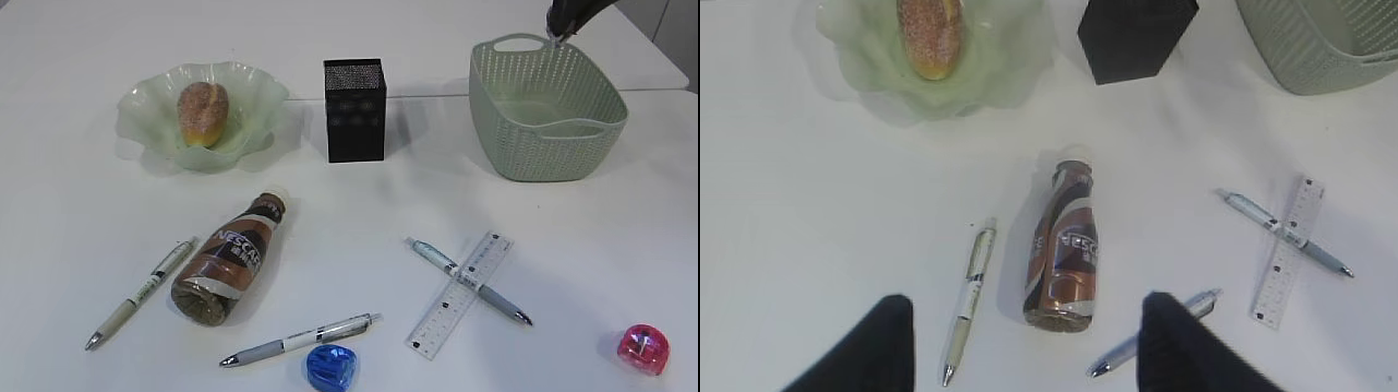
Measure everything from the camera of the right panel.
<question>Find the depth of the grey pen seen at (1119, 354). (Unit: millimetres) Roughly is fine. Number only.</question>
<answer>517</answer>
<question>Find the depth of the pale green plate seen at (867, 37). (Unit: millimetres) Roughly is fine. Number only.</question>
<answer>607</answer>
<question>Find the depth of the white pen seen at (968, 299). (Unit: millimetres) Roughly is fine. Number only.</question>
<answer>514</answer>
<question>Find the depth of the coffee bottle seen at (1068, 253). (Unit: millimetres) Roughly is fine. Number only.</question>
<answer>494</answer>
